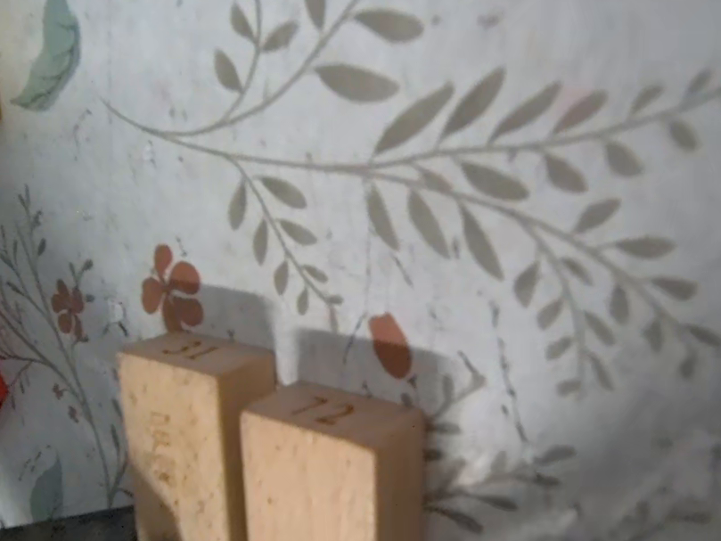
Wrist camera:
In the actual world, pixel x=166, y=50 is how far from pixel x=584, y=145? Use inches. ~2.8 in
In the actual world, pixel x=114, y=152 is how far from pixel x=58, y=69? Use inches. ~0.8 in
In the actual world, pixel x=525, y=25 is how far from pixel x=285, y=534? Use inches. ~2.8 in
which one closer to camera, pixel x=58, y=69 or pixel x=525, y=25? Pixel x=525, y=25.
Taking 7.2 in as the threshold, is pixel x=325, y=134 beyond it from the camera? Answer yes or no. no
Given pixel x=285, y=534 and pixel x=114, y=152, return the one farther from the camera. Pixel x=114, y=152, by depth.
I'd like the distance from the camera to pixel x=166, y=50. Use inches. I'd say 4.2 in.
